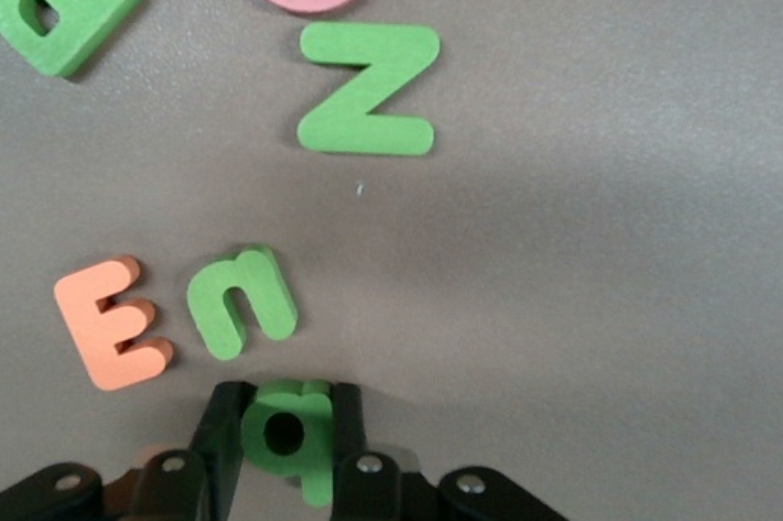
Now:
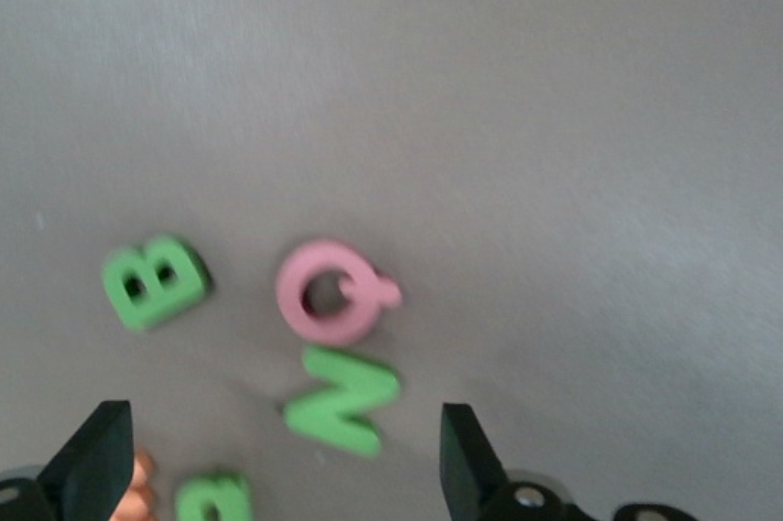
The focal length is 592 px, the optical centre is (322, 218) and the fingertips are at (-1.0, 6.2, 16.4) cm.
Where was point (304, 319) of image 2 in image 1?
out of view
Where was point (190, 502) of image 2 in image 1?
[205, 295]
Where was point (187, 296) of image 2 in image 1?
[116, 5]
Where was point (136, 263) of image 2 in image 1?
out of view
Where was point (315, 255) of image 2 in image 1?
out of view
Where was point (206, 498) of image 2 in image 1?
[224, 284]
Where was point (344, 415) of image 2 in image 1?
[377, 106]
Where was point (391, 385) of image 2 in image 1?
[428, 40]
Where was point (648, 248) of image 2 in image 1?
out of view
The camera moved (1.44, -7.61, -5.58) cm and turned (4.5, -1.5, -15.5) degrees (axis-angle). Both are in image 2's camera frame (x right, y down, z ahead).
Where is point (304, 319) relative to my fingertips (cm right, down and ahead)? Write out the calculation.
Match in image 1: out of view, so can't triangulate
Depth: about 19.2 cm
Right of the camera = (x - centre x) * depth / focal length = (304 - 322) * 19.2 / 592 = -0.6 cm
Down from the camera = (y - centre y) * depth / focal length = (319 - 218) * 19.2 / 592 = 3.3 cm
From the fingertips = (right, down, depth) - fingertips = (-0.6, 3.3, 19.2) - (-1.0, 6.2, 16.4) = (0.4, -2.9, 2.8) cm
Between the fingers? no
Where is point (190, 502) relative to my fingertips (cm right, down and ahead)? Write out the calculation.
Match in image 1: (205, 295)
Lens distortion: small
With the camera's turn undone = (205, 295) rotated by (-4.5, 1.5, 15.5) degrees = (197, 309)
Parallax in y = 309 - 502 = -193 px
Pixels from centre = 309 - 218 = 91 px
Depth = (focal length * move down - pixels from centre * move ahead) / parallax = (592 * (-7.61) - 91 * (-5.58)) / (-193) = (-4505.12 - (-507.78)) / (-193) = -3997.34 / (-193) = 20.7 cm
Right of the camera = (x - centre x) * depth / focal length = (190 - 322) * 20.7 / 592 = -4.6 cm
Down from the camera = (y - centre y) * depth / focal length = (502 - 218) * 20.7 / 592 = 9.9 cm
From the fingertips = (right, down, depth) - fingertips = (-4.6, 9.9, 20.7) - (-1.0, 6.2, 16.4) = (-3.6, 3.7, 4.3) cm
Between the fingers? no
